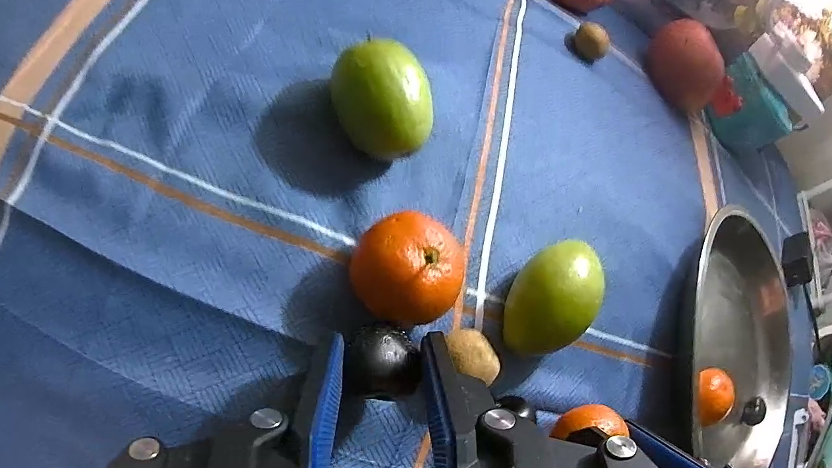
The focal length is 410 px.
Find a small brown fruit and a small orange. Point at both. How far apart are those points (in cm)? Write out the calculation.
Small brown fruit: pixel (474, 355), depth ≈ 13.5 cm
Small orange: pixel (408, 263), depth ≈ 12.5 cm
Difference in the image plane ≈ 4.1 cm
Depth difference = 13.5 − 12.5 = 1.0 cm
Straight-line distance = √(difference in the image plane² + depth difference²) = √(4.1² + 1.0²) = 4.2 cm
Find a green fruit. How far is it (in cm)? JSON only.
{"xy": [378, 85], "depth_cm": 13.9}
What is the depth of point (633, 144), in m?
0.224
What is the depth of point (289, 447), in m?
0.076
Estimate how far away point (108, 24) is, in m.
0.145
